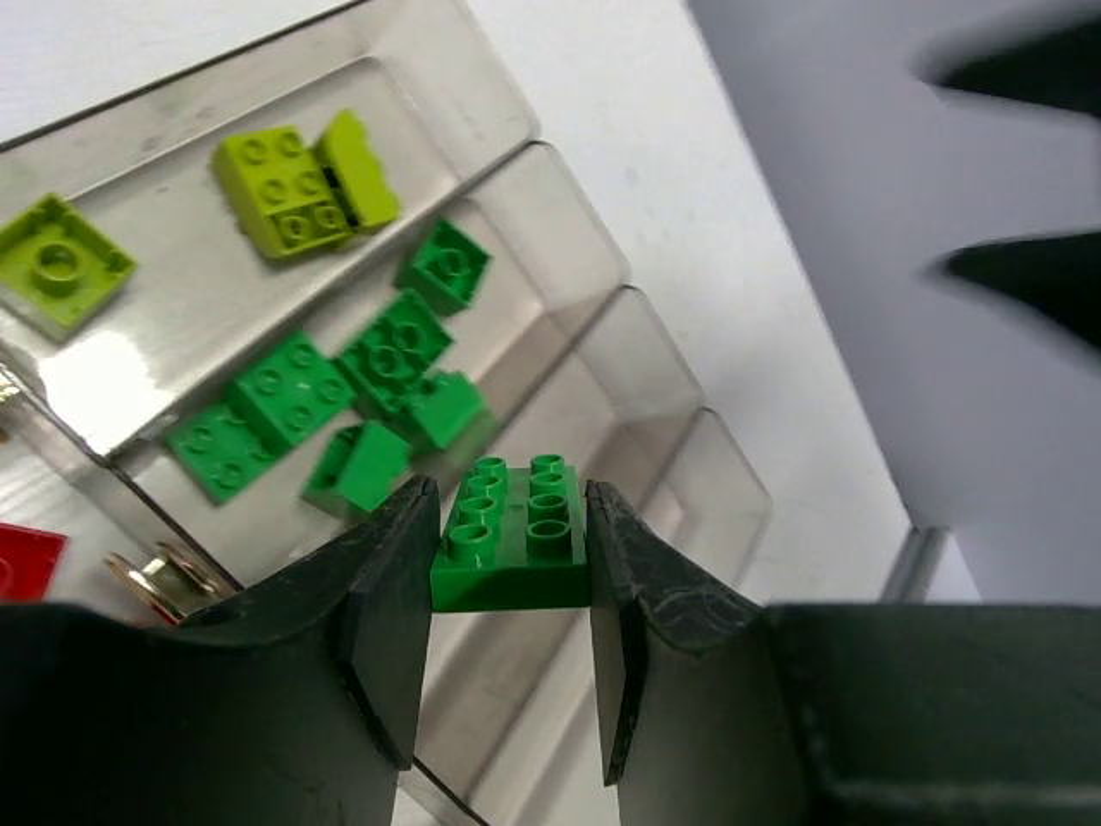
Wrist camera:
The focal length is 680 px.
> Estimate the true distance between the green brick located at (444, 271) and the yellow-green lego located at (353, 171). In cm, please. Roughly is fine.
Around 6 cm.
